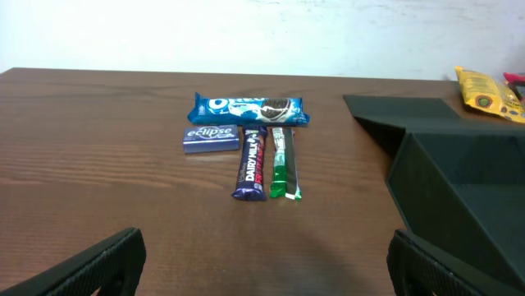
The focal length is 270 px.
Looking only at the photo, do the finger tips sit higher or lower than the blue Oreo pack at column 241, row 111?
In the photo, the finger tips appear lower than the blue Oreo pack at column 241, row 111.
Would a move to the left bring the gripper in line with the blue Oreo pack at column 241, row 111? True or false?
true
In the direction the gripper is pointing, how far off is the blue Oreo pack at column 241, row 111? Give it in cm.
Close to 32.3 cm.
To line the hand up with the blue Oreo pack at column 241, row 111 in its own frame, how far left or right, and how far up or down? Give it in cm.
It's 3.6 cm to the left and 5.7 cm down in the gripper's frame.
